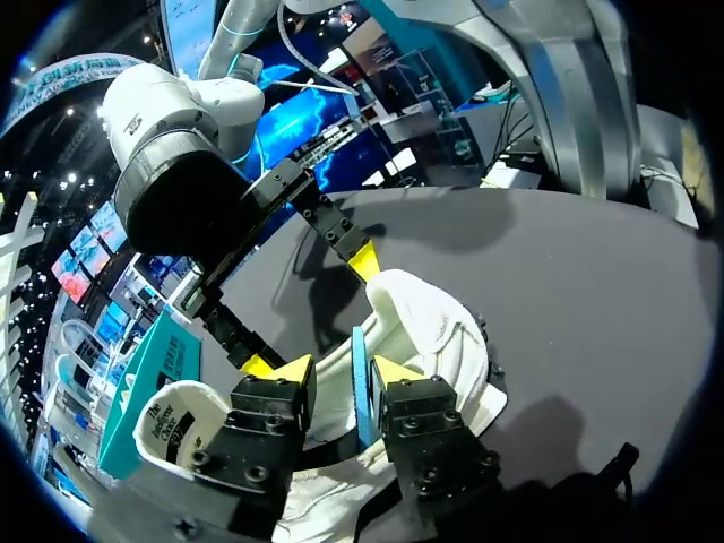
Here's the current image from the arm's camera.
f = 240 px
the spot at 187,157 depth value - 79 mm
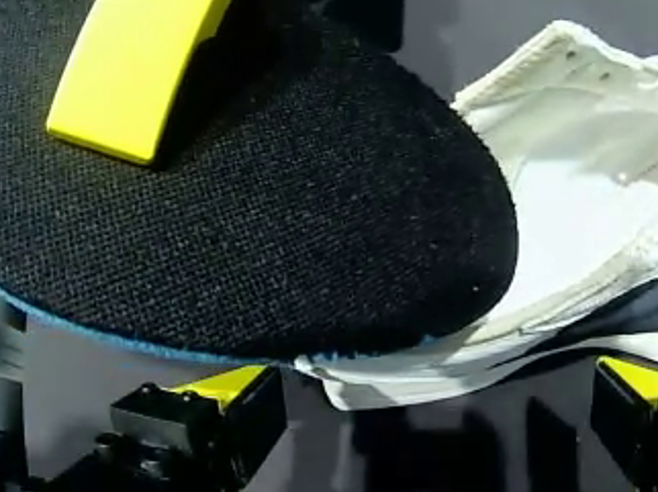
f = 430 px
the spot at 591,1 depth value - 248 mm
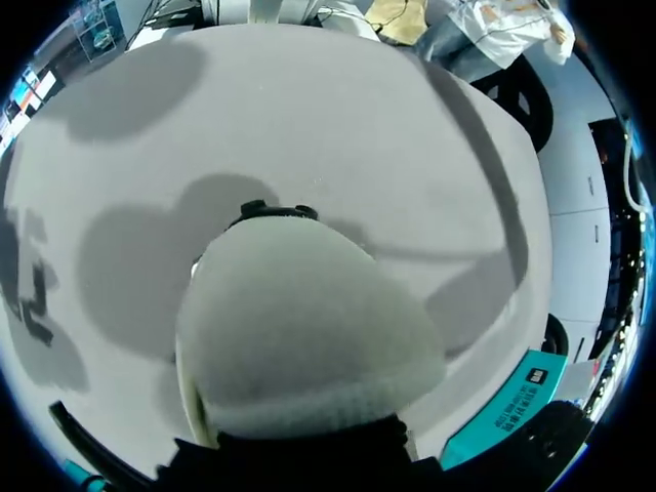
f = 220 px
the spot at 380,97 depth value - 174 mm
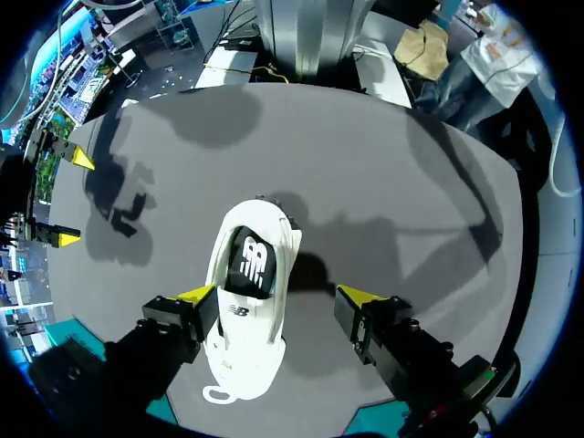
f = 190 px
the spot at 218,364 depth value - 183 mm
